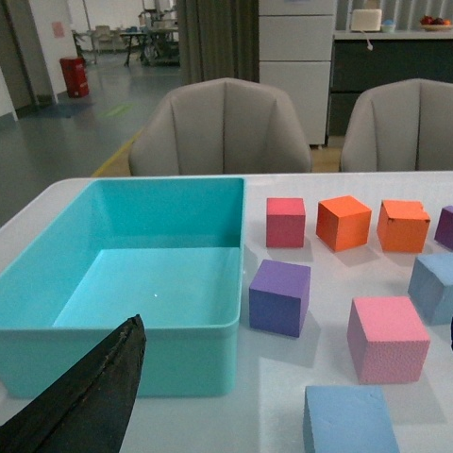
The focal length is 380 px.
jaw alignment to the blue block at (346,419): 2 inches to the right and 7 inches down.
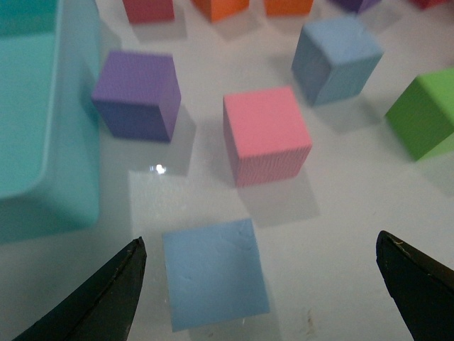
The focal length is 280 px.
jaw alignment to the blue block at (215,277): 1 inch to the left and 3 inches down.
